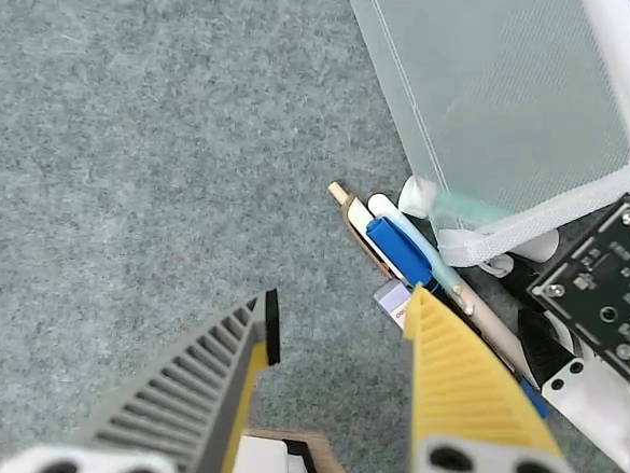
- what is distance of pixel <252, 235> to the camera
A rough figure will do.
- Relative to the camera, pixel <252, 235> sits at a depth of 0.25 m.
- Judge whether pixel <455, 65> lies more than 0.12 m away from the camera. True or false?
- True.
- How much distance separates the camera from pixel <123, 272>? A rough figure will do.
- The z-distance from the camera to pixel <123, 272> is 0.24 m.
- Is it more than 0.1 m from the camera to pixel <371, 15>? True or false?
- True.
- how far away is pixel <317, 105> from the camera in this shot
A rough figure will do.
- Pixel <317, 105> appears at a camera distance of 0.25 m.
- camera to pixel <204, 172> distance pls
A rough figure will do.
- Pixel <204, 172> has a depth from the camera of 0.24 m.
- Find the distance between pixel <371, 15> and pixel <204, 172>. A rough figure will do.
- A string stretched from pixel <371, 15> to pixel <204, 172> would measure 0.11 m.
